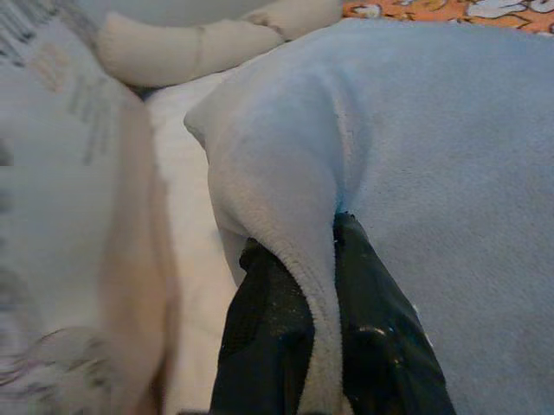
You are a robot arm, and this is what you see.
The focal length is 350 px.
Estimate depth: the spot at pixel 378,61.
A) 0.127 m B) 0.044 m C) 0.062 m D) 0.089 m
A
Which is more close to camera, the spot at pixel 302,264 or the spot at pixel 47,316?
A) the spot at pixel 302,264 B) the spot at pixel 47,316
A
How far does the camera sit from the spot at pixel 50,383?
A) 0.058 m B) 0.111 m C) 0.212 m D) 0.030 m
C
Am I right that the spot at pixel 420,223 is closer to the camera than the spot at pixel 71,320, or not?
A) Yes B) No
A
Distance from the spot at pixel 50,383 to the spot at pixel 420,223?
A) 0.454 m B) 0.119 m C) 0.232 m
C
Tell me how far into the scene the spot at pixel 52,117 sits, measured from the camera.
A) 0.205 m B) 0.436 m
B
